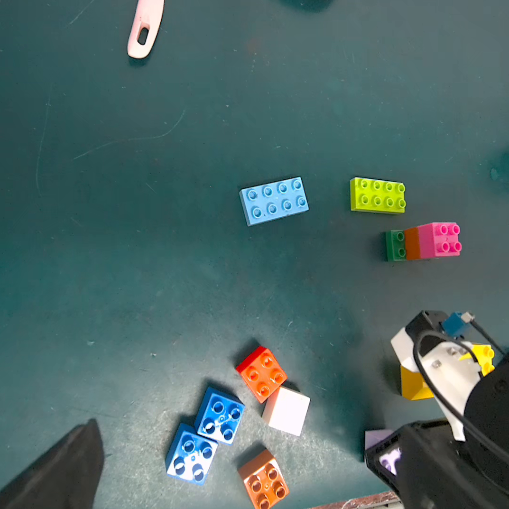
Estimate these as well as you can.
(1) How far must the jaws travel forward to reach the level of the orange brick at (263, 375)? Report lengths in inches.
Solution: About 5.6 inches
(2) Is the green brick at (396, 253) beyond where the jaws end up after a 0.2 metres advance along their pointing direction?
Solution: Yes
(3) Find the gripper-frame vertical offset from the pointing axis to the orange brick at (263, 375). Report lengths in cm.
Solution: 11.3 centimetres down
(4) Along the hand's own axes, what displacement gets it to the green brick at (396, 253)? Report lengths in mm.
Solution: 153 millimetres right, 50 millimetres down, 242 millimetres forward
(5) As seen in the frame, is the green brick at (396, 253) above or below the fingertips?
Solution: Above
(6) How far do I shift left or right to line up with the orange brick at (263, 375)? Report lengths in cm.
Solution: 1.1 centimetres right
